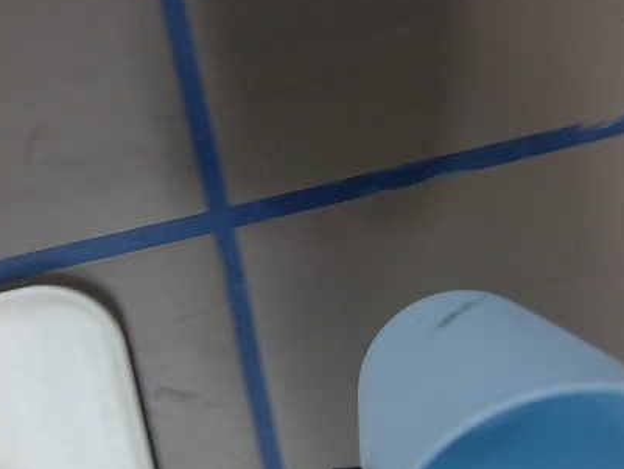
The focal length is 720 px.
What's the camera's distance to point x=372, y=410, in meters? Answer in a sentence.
Point x=372, y=410 lies at roughly 0.176 m from the camera.
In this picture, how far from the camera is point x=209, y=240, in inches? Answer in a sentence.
Point x=209, y=240 lies at roughly 12.9 in from the camera.
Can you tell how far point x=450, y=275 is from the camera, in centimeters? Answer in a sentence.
The range from the camera to point x=450, y=275 is 35.3 cm.
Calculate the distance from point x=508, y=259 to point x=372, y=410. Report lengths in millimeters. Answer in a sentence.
The straight-line distance between point x=508, y=259 and point x=372, y=410 is 201 mm.
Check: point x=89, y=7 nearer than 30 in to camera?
yes
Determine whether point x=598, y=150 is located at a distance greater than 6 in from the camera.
yes
